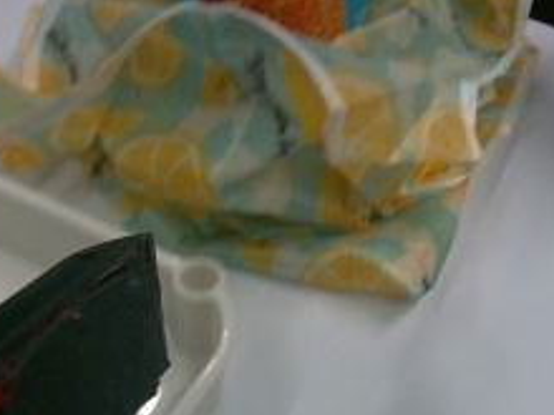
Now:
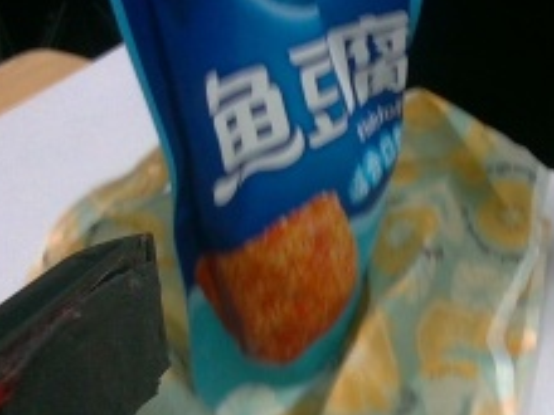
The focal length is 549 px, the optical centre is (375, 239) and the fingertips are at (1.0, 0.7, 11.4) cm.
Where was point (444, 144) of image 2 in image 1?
out of view
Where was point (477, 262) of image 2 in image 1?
[460, 53]
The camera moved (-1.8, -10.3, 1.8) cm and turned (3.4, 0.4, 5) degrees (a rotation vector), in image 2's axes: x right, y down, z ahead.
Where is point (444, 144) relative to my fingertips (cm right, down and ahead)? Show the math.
In image 1: out of view, so can't triangulate
Depth by eye ≈ 32.9 cm
Right of the camera = (x - centre x) × depth / focal length = (444 - 375) × 32.9 / 549 = 4.1 cm
Down from the camera = (y - centre y) × depth / focal length = (144 - 239) × 32.9 / 549 = -5.7 cm
Offset = (right, down, depth) - fingertips = (4.1, -5.7, 32.9) - (1.0, 0.7, 11.4) = (3.1, -6.4, 21.5) cm
Would the fingertips close on that exact spot? no
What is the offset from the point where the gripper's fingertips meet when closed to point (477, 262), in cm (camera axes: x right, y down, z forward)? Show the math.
In image 1: (460, 53)
Lens distortion: small
Corrected for the turn = (460, 53) rotated by (-3.4, -0.4, -5) degrees = (440, 82)
Shift in y = 82 - 262 = -180 px
Pixels from centre = 82 - 239 = -157 px
Depth = (focal length × move down - pixels from centre × move ahead) / shift = (549 × (-10.3) - (-157) × 1.8) / (-180) = (-5654.7 - (-282.6)) / (-180) = -5372.1 / (-180) = 29.8 cm
Right of the camera = (x - centre x) × depth / focal length = (477 - 375) × 29.8 / 549 = 5.5 cm
Down from the camera = (y - centre y) × depth / focal length = (262 - 239) × 29.8 / 549 = 1.2 cm
Offset = (right, down, depth) - fingertips = (5.5, 1.2, 29.8) - (1.0, 0.7, 11.4) = (4.5, 0.5, 18.4) cm
Would the fingertips close on that exact spot? no
